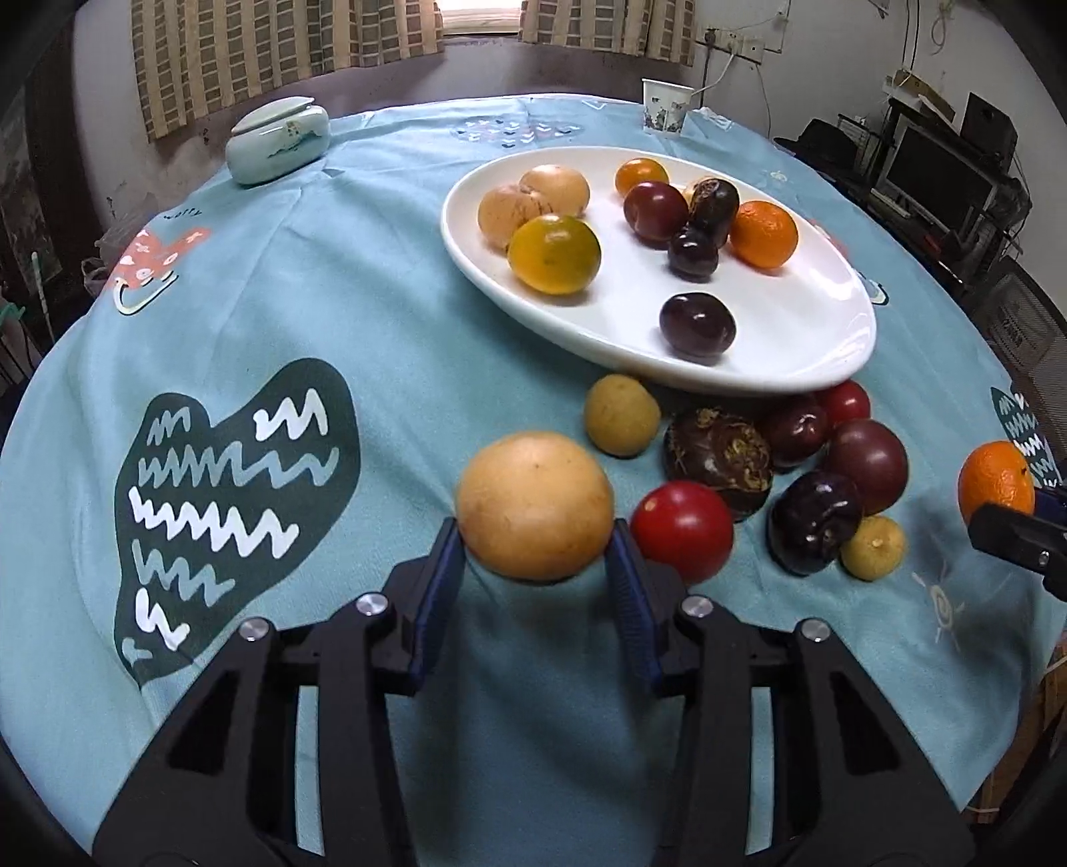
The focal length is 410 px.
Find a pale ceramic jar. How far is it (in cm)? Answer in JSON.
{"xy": [279, 137], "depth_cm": 30.1}
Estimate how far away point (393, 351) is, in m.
0.173
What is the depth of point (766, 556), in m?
0.121
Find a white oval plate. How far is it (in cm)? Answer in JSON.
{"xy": [805, 320], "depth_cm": 19.7}
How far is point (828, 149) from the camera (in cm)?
78.4
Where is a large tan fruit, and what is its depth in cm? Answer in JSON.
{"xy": [535, 501], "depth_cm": 10.2}
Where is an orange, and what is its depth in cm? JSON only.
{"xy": [765, 236], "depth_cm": 20.3}
